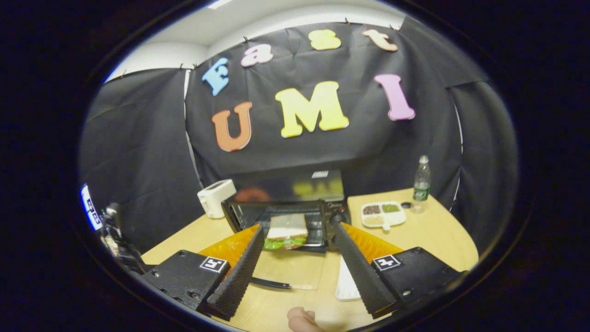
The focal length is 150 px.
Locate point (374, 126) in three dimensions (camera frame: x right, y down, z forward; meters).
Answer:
(0.383, -0.237, 0.622)

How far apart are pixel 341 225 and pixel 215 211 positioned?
0.691 m

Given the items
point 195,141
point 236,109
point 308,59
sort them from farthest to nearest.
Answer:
point 195,141, point 236,109, point 308,59

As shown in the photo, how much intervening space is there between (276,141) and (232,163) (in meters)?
0.337

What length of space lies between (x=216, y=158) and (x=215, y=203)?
0.403 metres

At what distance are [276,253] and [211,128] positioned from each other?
36.46 inches

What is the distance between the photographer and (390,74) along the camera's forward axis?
51.5 cm

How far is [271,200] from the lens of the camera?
0.348 m

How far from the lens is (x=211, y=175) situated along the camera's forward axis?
97.0 cm

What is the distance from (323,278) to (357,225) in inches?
10.02

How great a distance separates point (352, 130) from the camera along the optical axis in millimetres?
664

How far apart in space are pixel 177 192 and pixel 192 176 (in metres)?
0.192

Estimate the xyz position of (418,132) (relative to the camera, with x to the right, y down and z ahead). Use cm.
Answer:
(64.8, -21.9, 56.1)

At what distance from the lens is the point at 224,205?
376 millimetres

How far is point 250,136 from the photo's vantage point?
805 millimetres

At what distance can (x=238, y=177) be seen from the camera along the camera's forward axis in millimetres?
881

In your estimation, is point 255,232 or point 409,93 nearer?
point 255,232

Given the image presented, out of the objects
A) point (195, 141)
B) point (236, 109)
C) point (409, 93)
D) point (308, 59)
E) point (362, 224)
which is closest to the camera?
point (362, 224)

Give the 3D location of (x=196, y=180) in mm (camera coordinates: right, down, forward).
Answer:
(-779, 106, 966)

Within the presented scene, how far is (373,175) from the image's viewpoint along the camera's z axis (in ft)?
2.238

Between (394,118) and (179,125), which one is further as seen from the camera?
(179,125)

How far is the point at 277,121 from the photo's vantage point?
74.9 centimetres

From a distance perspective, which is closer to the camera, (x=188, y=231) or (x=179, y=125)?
(x=188, y=231)
